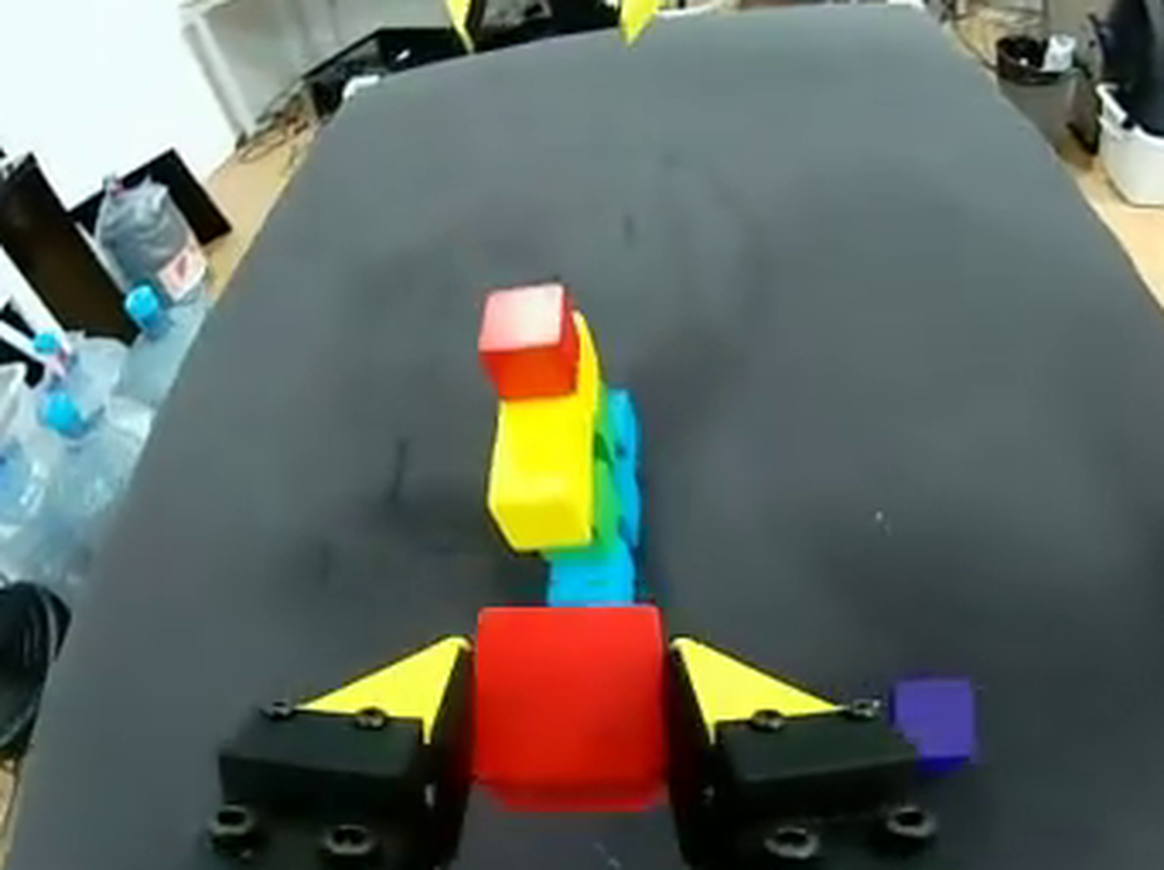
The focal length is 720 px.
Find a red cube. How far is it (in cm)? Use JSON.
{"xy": [527, 336], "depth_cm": 25.5}
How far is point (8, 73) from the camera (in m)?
1.579
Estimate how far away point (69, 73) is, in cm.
182.8
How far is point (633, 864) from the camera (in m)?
0.225
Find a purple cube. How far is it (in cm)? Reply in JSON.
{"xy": [930, 711], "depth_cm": 21.2}
